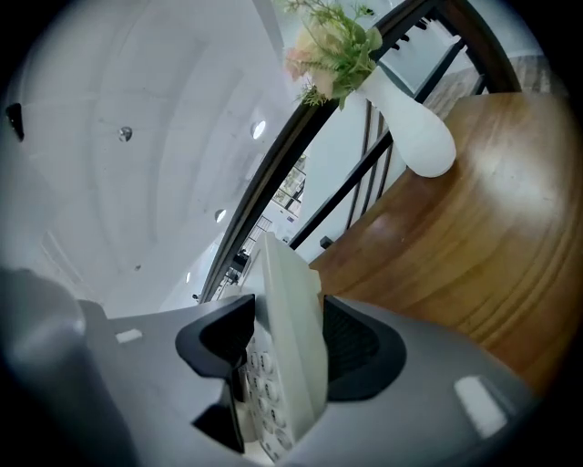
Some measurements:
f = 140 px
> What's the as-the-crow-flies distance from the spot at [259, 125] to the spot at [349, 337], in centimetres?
Roughly 472 cm in a straight line.
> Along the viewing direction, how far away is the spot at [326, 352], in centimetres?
Around 7 cm.
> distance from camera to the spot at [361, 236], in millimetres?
The spot at [361, 236] sits about 379 mm away.
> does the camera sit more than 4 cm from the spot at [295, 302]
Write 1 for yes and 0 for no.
1
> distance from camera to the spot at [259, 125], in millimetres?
Its depth is about 3399 mm.
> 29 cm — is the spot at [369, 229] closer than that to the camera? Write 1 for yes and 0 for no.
0
